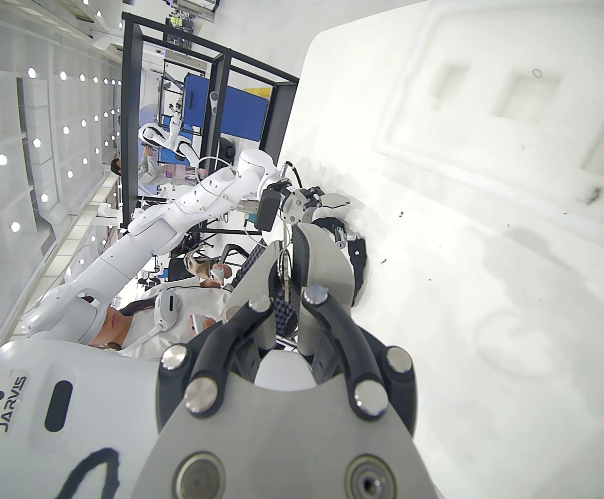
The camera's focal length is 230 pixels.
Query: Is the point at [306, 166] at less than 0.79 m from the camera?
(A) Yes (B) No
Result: (A) Yes
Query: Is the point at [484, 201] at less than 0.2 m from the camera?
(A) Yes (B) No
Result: (B) No
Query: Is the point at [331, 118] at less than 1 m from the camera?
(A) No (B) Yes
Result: (B) Yes
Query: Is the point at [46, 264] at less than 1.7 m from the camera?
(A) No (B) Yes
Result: (A) No
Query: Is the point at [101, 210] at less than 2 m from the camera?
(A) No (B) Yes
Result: (A) No
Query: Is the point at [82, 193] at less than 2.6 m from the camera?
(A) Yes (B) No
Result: (B) No
